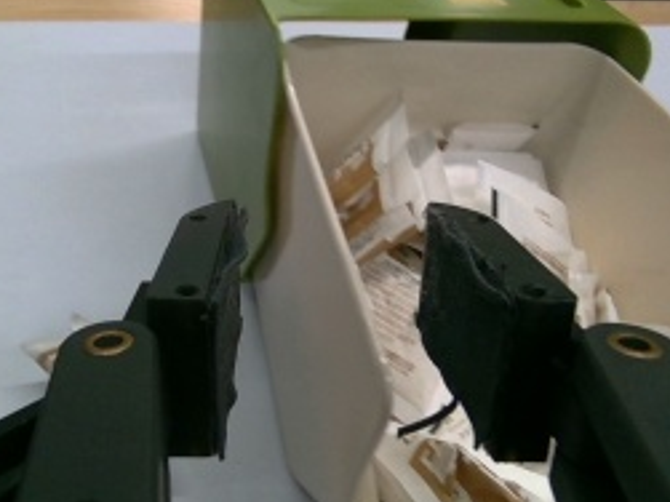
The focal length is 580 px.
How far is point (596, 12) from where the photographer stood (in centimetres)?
22.0

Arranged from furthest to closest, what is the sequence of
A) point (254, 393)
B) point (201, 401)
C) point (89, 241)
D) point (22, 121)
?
point (22, 121), point (89, 241), point (254, 393), point (201, 401)

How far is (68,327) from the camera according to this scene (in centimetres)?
23.1

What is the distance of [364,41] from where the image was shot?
0.655ft

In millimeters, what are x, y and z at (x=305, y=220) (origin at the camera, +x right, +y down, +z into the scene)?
(-9, -9, 164)

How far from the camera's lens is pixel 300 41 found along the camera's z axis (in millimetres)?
192

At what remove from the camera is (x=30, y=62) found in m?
0.35

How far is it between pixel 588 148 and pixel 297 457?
163mm

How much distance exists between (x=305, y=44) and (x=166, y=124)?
16.6cm

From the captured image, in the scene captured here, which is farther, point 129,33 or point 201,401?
point 129,33

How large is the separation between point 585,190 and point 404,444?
137 mm

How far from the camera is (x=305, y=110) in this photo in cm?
20.9

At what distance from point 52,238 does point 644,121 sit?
0.25 metres

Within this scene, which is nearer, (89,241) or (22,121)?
(89,241)

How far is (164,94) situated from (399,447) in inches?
10.70

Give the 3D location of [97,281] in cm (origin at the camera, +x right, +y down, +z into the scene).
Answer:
(-10.6, 1.4, 24.9)

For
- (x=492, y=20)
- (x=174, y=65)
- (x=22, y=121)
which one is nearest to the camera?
(x=492, y=20)

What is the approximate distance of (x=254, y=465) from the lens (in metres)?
0.21

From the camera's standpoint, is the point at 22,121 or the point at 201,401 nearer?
the point at 201,401

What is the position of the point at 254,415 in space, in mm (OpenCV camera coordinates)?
(-32, 64, 224)

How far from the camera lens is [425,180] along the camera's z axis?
0.21 metres

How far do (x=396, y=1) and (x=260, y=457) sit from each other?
0.17m

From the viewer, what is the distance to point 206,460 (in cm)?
20.8
